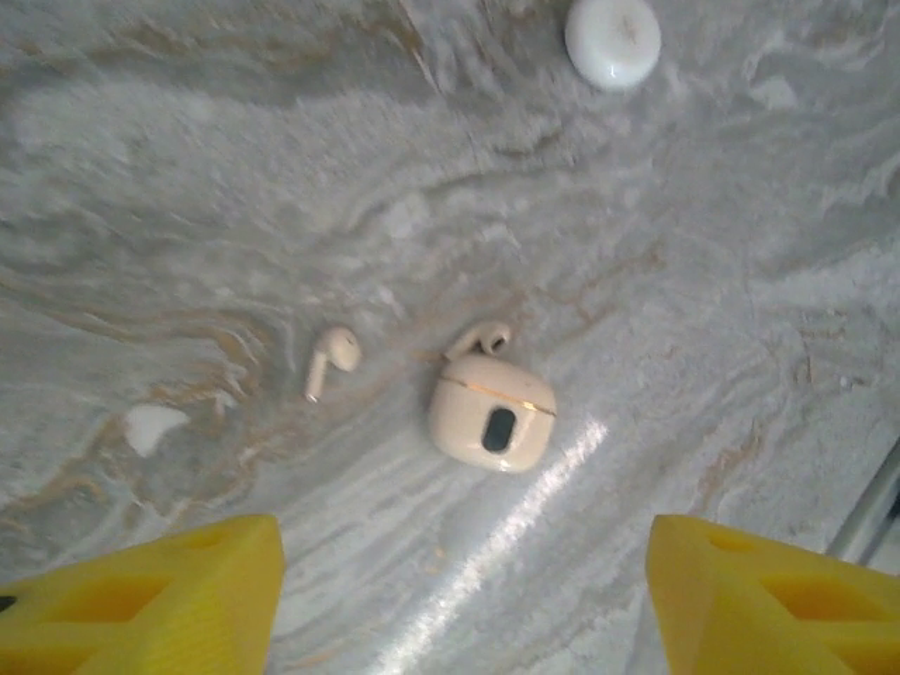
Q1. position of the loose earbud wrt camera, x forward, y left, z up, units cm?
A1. (22.0, 4.9, -0.8)

